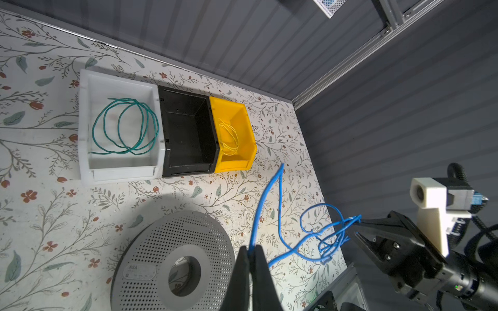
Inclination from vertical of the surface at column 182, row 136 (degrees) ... 89
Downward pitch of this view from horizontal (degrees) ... 46
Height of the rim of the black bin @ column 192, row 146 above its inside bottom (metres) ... 0.08
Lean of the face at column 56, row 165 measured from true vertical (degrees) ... 90
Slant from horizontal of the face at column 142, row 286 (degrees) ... 2
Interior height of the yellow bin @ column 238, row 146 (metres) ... 0.07
